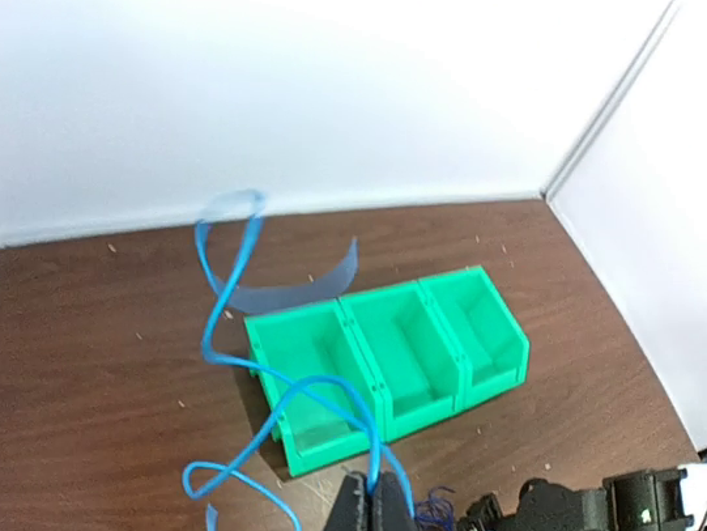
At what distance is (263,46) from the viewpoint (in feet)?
1.656

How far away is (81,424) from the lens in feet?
1.436

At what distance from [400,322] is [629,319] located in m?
0.550

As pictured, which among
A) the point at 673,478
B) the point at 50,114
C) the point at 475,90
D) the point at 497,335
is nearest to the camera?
the point at 673,478

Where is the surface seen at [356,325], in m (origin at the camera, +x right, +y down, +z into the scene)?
(0.003, 0.072, 0.533)

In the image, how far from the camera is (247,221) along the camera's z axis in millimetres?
696

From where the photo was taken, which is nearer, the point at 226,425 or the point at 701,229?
the point at 226,425

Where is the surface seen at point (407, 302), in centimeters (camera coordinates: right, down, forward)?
(7.5, 5.2, 61.2)

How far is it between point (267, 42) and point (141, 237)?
34.4cm

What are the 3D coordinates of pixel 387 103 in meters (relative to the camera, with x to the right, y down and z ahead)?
(0.052, -0.250, 0.651)

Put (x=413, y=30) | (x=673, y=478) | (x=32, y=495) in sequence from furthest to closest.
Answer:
1. (x=413, y=30)
2. (x=32, y=495)
3. (x=673, y=478)

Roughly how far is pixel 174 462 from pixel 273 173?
451mm

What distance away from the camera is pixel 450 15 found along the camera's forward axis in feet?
1.801

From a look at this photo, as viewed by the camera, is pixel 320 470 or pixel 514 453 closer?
pixel 320 470

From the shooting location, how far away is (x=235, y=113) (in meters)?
0.572

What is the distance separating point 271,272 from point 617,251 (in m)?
0.731

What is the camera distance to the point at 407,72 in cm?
61.2

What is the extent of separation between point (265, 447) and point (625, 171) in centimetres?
85.9

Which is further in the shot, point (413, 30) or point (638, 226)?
point (638, 226)

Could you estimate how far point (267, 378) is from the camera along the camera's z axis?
51.0 centimetres

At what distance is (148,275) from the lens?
1.929 ft

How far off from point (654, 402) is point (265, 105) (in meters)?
0.850

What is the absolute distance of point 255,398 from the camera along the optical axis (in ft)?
1.721
